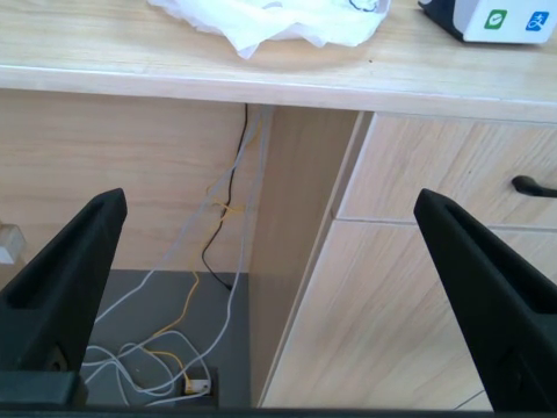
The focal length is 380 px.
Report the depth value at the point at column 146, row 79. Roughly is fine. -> 28 centimeters, roughly.
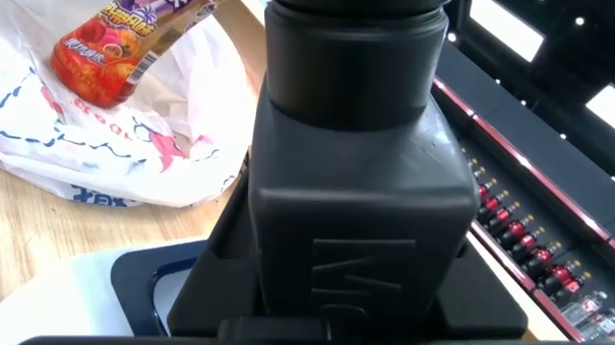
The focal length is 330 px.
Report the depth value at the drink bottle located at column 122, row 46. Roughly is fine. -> 26 centimeters, roughly.
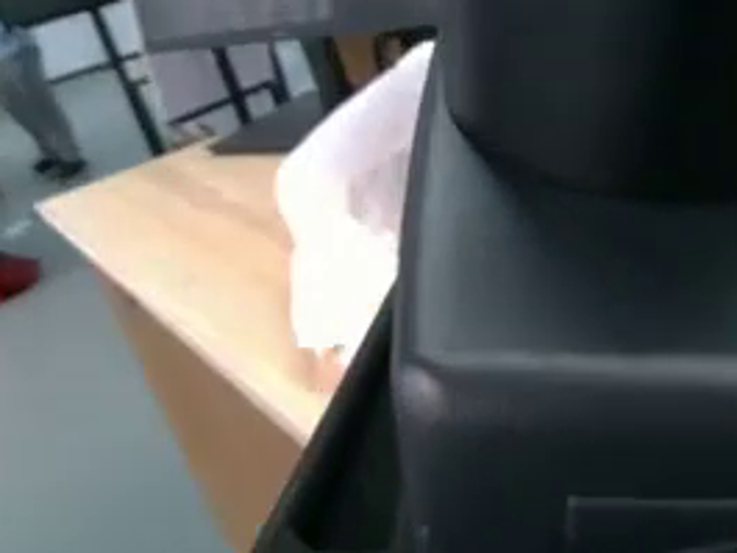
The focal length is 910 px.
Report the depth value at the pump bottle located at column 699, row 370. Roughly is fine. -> 5 centimeters, roughly.
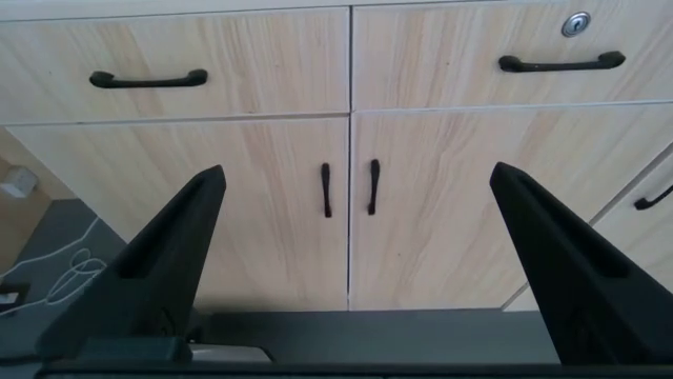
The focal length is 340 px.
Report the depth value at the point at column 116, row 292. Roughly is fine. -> 7 centimeters, roughly.
